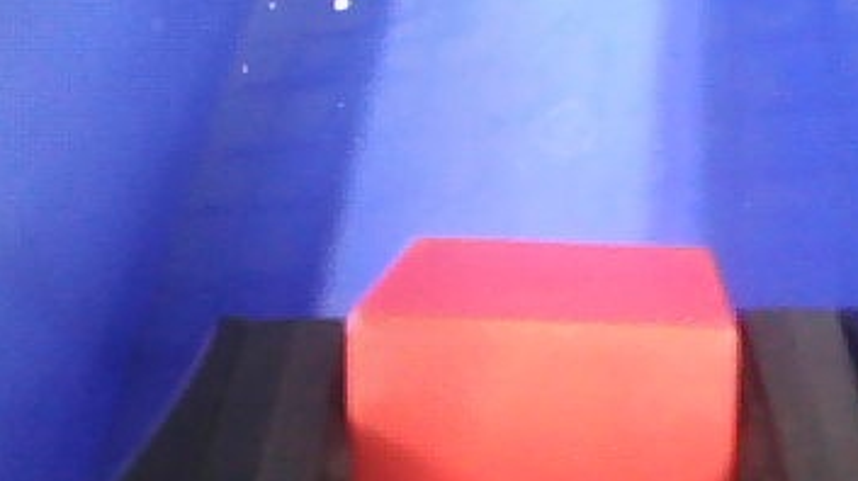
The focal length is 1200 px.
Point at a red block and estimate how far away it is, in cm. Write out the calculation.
Position in the image: (543, 389)
Edges: (356, 462), (731, 473)
Span in the image = sqrt((731 - 356)**2 + (473 - 462)**2) = 375 px
Actual span ~ 3.1 cm
Depth = focal length * actual span / span in the image = 1200 * 3.1 / 375 = 9.9 cm
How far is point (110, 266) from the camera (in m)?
0.43
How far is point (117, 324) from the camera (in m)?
0.43
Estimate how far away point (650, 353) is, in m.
0.10
